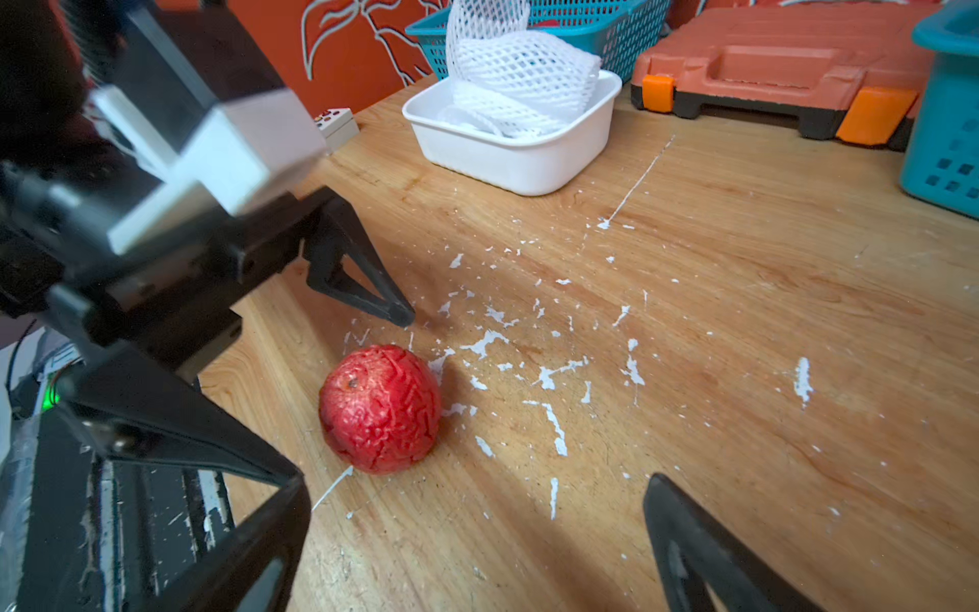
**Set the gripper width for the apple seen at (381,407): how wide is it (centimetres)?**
about 6.3 centimeters

